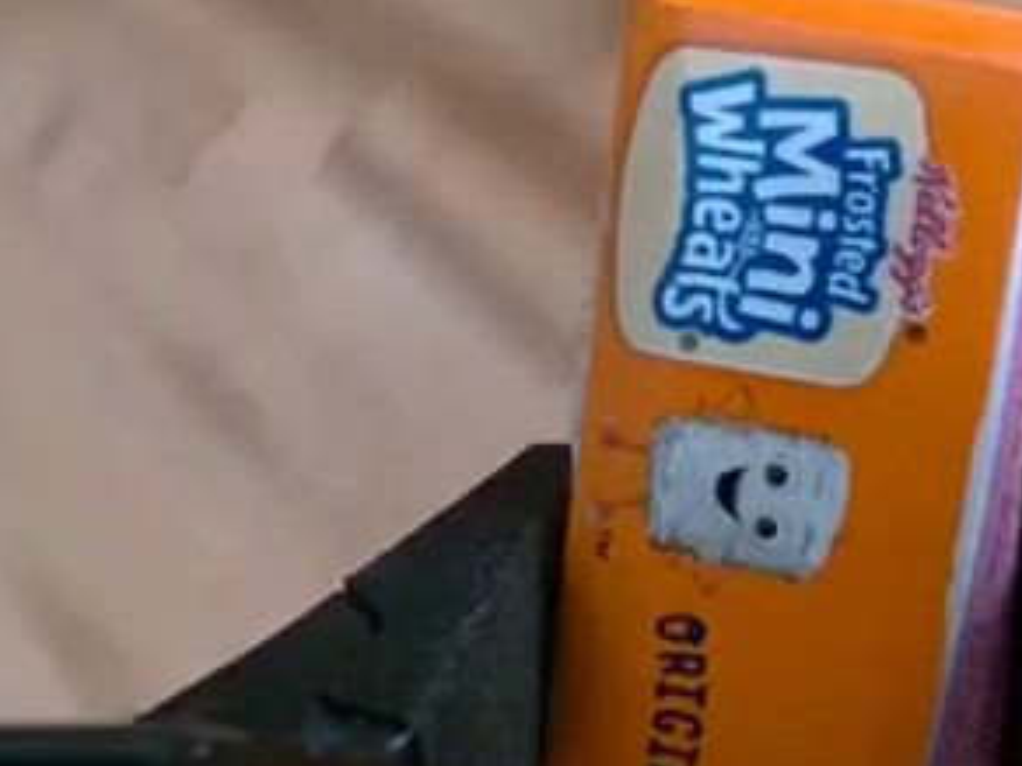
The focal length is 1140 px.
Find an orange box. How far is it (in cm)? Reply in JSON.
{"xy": [873, 134], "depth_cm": 8.1}
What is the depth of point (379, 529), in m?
0.433
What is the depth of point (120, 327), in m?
0.471
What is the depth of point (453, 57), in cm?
48.8
